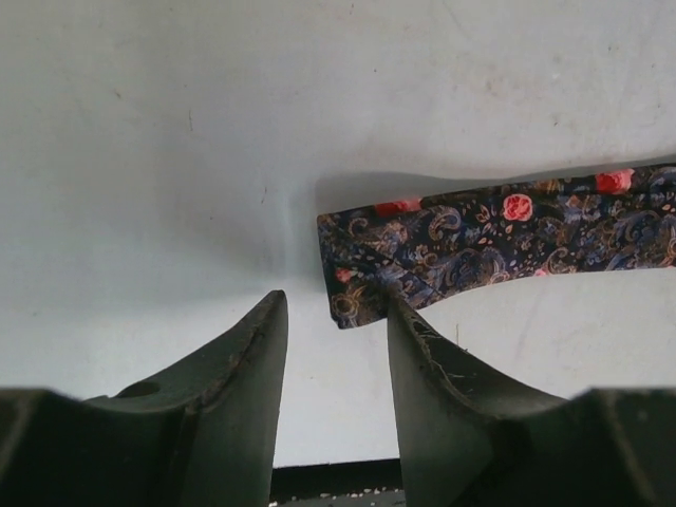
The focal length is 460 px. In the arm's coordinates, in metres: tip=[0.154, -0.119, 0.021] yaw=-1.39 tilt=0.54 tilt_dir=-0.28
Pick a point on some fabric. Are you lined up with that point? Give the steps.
Fabric: at (664, 216)
Going straight down, the gripper lands at: (332, 307)
Error right in the image ≈ 0.141 m
Error up in the image ≈ 0.018 m
Image right, in the arm's axes = (cos(yaw), sin(yaw)) = (cos(-1.39), sin(-1.39)) = (0.180, -0.984)
Image up, in the arm's axes = (-sin(yaw), cos(yaw)) = (0.984, 0.180)
Move = error right * image right + error up * image up = 0.141 * (0.180, -0.984) + 0.018 * (0.984, 0.180) = (0.043, -0.136) m
Target = tip + move = (0.154, -0.119) + (0.043, -0.136) = (0.197, -0.255) m
Distance to move = sqrt(0.043^2 + (-0.136)^2) = 0.143 m
Lined up (within 0.02 m)? 0.143 >= 0.02, so no
